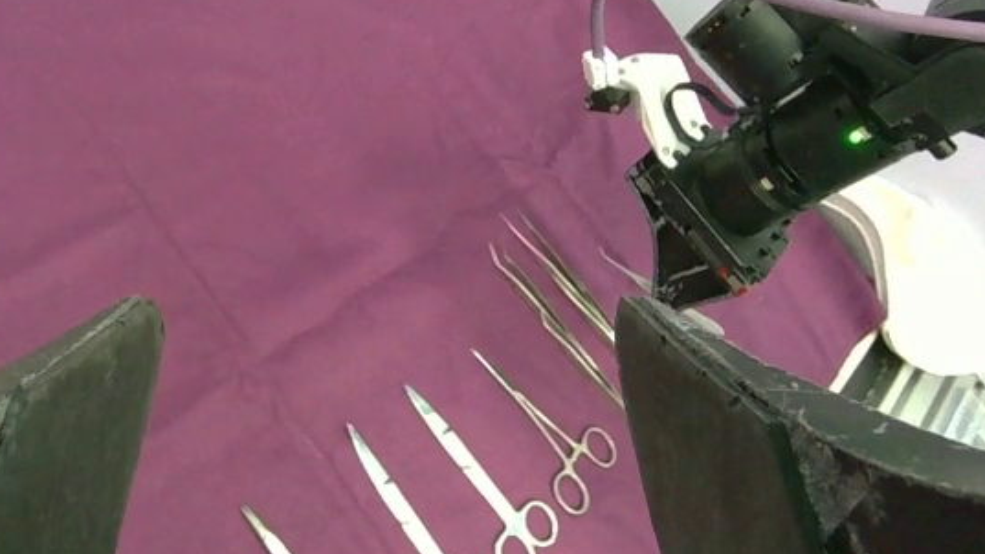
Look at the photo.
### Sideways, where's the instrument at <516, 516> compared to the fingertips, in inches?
3.2 to the right

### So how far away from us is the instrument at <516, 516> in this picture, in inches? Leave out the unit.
19.4

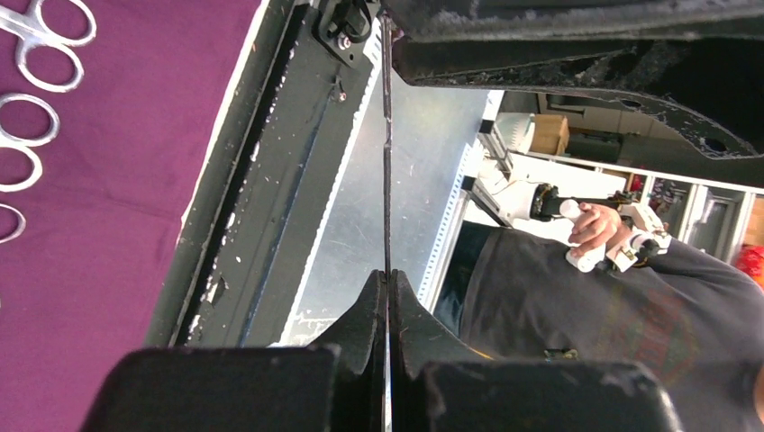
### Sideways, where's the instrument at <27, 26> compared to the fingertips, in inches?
7.3 to the left

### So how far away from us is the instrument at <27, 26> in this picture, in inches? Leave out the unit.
7.8

